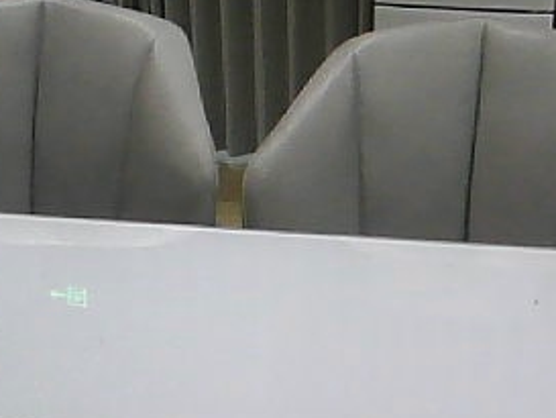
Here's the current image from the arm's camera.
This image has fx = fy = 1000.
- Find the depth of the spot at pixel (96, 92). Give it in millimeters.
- The spot at pixel (96, 92) is at a depth of 1220 mm.
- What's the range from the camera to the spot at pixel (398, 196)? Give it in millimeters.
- The spot at pixel (398, 196) lies at roughly 1157 mm from the camera.
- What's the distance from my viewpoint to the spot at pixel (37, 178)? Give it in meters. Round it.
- Looking through the camera, the spot at pixel (37, 178) is about 1.26 m away.
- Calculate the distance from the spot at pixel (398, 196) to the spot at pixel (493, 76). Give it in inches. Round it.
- The distance of the spot at pixel (398, 196) from the spot at pixel (493, 76) is about 7 in.
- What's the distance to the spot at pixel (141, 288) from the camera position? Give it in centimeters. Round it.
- The z-distance from the camera to the spot at pixel (141, 288) is 77 cm.
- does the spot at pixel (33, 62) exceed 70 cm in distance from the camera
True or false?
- true
